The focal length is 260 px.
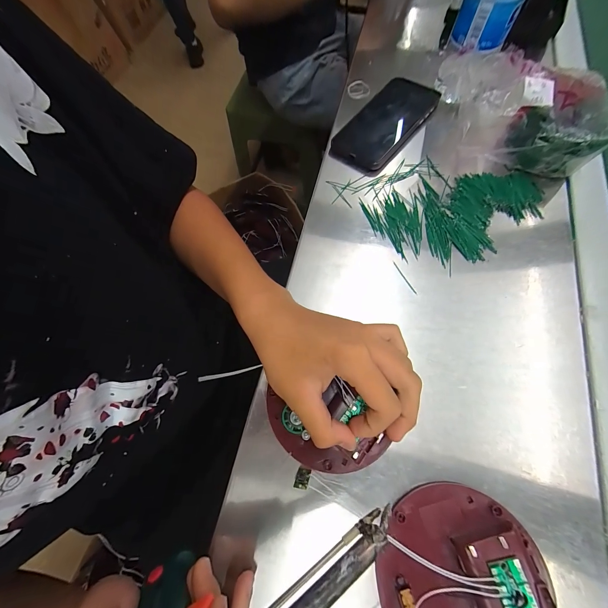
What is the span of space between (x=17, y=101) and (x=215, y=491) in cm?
41.7

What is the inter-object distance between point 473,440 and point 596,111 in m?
0.371

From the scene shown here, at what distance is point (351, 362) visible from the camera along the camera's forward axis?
0.593ft

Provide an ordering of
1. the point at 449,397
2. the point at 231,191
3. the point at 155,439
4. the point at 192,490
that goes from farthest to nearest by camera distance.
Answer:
the point at 231,191 → the point at 192,490 → the point at 155,439 → the point at 449,397

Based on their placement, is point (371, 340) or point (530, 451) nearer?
point (371, 340)

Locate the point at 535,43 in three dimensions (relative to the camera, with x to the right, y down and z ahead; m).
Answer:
(0.343, -0.387, 0.389)

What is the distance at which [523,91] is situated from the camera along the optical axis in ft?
0.879

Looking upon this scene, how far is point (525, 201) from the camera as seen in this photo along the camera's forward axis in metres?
0.307

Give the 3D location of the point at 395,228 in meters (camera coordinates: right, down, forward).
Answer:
(0.108, -0.090, 0.309)

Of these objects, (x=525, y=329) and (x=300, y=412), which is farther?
(x=525, y=329)

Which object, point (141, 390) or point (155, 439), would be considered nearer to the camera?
point (141, 390)

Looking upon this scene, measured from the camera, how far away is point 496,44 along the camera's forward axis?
30.8 cm

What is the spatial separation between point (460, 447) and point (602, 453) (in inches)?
4.50

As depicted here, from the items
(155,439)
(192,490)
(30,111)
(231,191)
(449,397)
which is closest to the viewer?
(30,111)

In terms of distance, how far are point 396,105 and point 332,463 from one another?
0.444 meters

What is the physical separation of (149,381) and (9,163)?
0.618 ft

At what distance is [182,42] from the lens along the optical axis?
1.852 m

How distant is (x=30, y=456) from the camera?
6.54 inches

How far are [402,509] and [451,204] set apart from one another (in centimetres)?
31.7

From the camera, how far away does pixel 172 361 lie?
0.288 meters

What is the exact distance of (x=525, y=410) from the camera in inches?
9.24

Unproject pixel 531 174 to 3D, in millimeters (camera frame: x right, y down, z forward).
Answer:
(278, -159, 320)

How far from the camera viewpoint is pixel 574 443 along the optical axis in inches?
8.87
